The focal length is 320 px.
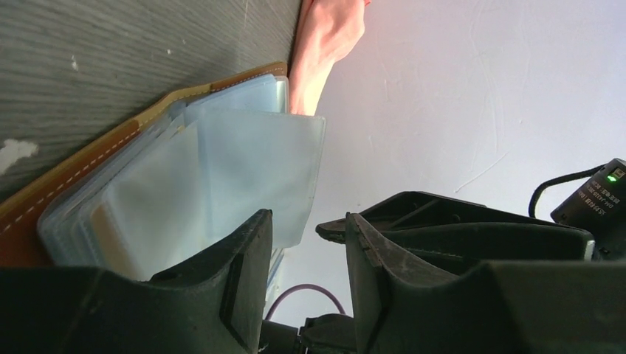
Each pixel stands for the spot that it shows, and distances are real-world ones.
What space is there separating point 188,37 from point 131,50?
3.7 centimetres

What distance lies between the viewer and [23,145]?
0.074 m

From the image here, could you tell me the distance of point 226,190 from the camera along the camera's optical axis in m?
0.154

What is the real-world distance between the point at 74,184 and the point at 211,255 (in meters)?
0.041

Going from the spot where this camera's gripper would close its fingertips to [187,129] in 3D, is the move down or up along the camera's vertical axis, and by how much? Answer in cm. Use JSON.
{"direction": "up", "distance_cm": 3.7}

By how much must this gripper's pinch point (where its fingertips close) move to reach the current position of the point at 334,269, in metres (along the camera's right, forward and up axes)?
(0.048, 0.513, -0.170)

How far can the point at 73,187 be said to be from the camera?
0.276 feet

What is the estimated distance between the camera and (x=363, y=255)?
9.4 centimetres

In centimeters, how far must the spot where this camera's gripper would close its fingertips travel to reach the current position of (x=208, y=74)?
8.7

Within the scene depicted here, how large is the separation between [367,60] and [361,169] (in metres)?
0.201

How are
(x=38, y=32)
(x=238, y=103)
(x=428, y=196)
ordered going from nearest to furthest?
(x=38, y=32), (x=238, y=103), (x=428, y=196)

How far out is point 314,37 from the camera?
0.328 metres

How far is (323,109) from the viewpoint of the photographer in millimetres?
598

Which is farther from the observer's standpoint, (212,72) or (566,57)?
(566,57)

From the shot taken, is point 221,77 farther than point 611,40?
No

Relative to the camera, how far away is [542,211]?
56.5 cm

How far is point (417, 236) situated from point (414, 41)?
0.504 meters

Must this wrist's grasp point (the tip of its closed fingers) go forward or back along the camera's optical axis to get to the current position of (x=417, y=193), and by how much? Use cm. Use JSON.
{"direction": "forward", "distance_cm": 6.0}

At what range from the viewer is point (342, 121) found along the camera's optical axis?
60.1cm

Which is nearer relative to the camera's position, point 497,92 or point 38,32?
point 38,32

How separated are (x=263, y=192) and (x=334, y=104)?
1.528 feet

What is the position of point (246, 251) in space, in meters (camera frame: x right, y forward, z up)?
(-0.019, 0.094, -0.021)

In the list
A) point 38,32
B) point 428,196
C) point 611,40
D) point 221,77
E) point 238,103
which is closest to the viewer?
point 38,32

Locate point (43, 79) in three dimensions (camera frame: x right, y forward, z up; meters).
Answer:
(-0.064, 0.075, 0.024)

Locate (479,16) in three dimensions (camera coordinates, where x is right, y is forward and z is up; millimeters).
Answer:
(288, 546, 281)

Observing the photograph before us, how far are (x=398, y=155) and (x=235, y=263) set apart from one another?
0.554 m

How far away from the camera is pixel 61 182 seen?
82 mm
